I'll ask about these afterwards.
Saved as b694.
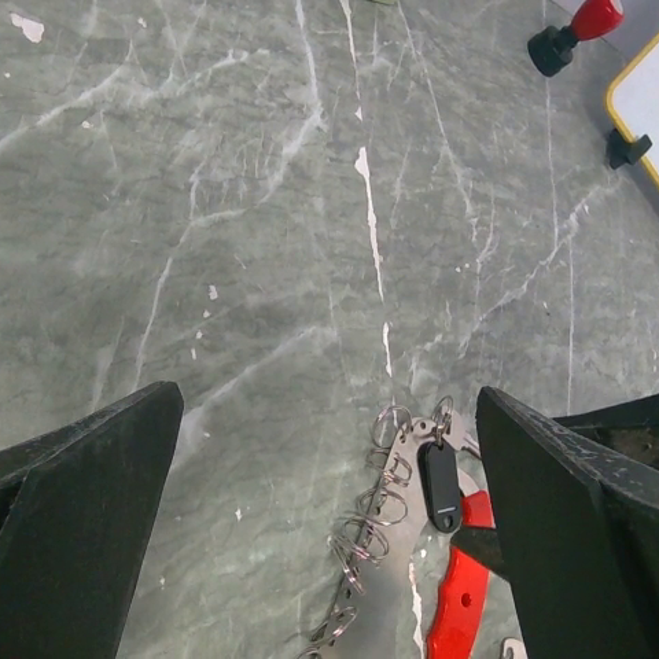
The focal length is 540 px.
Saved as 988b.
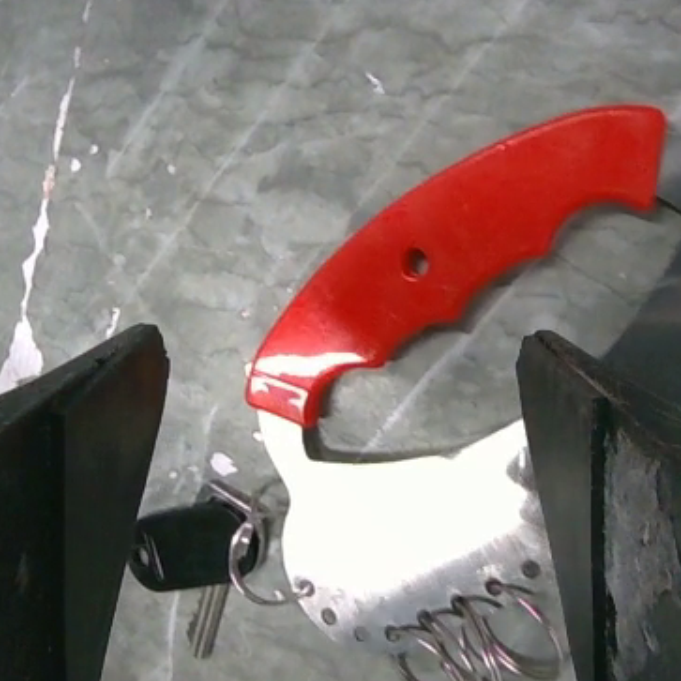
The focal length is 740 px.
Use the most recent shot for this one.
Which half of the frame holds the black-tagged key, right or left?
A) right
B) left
B)
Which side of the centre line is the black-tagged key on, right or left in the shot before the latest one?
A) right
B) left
A)
